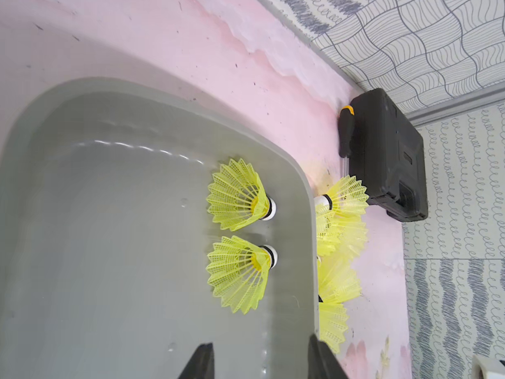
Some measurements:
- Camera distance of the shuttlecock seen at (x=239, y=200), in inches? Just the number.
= 11
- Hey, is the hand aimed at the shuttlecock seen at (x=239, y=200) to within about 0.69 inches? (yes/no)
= no
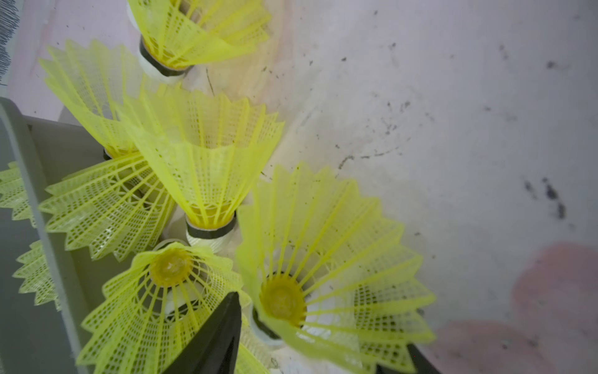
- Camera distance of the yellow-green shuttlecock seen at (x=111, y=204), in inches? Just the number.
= 4
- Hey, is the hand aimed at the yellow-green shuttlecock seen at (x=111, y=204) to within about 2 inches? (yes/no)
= no
